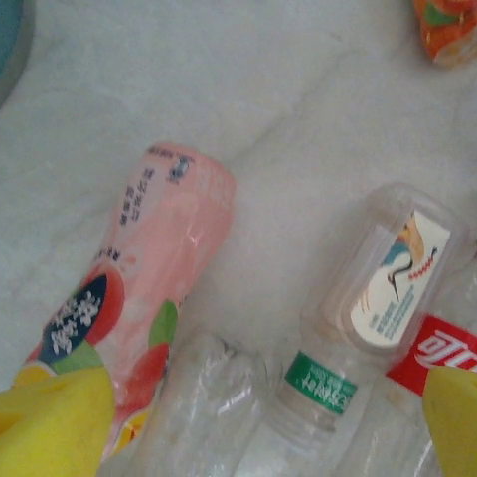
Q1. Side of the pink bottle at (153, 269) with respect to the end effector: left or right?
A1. left

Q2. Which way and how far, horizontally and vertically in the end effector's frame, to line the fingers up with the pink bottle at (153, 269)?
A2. left: 2.2 in and down: 1.1 in

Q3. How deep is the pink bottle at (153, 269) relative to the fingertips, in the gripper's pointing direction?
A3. 4.0 in

